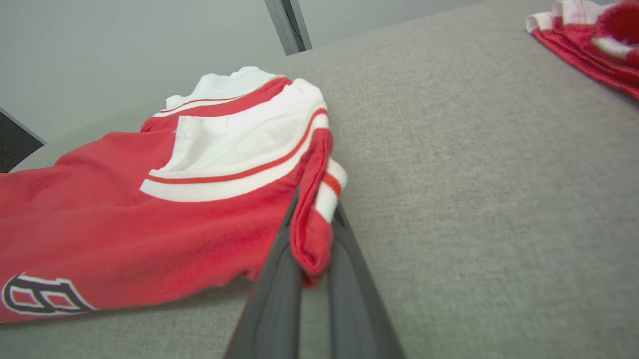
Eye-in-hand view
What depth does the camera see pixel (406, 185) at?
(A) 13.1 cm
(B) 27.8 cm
(A) 13.1 cm
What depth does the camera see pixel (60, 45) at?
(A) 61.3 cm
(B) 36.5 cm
(A) 61.3 cm
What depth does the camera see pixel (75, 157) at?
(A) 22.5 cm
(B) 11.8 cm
(A) 22.5 cm
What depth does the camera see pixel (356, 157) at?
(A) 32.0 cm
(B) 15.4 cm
(B) 15.4 cm
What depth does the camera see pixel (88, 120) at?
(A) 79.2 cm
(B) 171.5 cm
(A) 79.2 cm
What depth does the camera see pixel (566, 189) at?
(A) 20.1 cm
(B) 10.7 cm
(B) 10.7 cm
